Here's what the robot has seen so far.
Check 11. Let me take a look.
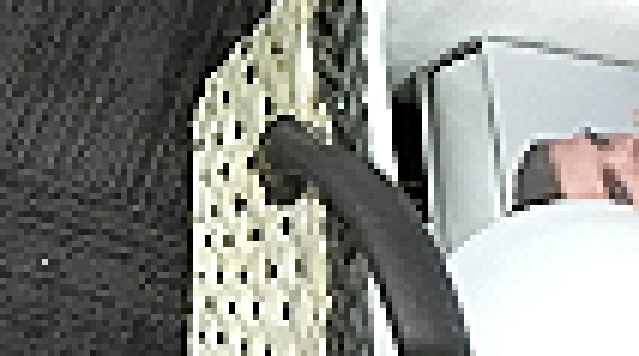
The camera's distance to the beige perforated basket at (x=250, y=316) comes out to 209 mm.
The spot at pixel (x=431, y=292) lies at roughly 99 mm from the camera.
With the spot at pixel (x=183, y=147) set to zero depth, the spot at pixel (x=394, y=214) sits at -192 mm.
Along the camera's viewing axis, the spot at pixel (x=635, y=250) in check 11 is 177 mm out.
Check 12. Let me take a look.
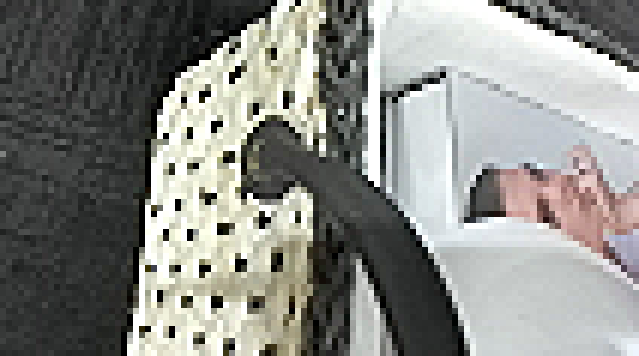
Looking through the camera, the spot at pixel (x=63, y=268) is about 353 mm away.
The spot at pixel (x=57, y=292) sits 352 mm from the camera.
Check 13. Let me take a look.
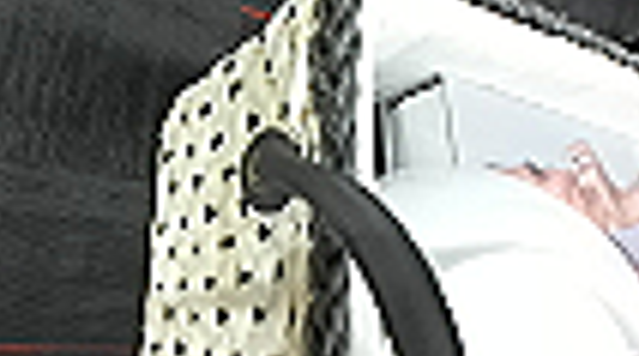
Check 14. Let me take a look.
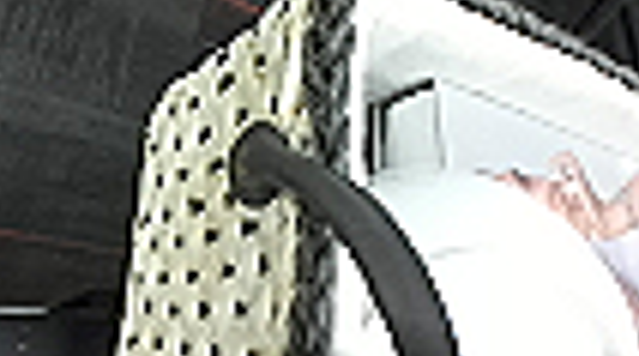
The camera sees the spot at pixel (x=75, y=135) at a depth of 732 mm.
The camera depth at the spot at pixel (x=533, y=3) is 1439 mm.
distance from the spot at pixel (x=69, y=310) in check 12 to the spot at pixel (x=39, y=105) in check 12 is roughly 137 mm
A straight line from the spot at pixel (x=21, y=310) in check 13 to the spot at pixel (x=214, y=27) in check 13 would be 400 mm long.
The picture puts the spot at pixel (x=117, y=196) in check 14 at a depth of 756 mm.
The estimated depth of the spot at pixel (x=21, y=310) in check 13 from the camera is 554 mm.
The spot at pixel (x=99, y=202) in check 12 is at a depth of 365 mm.
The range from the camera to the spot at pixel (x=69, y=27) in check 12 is 353 mm.
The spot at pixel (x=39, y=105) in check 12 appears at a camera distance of 345 mm.
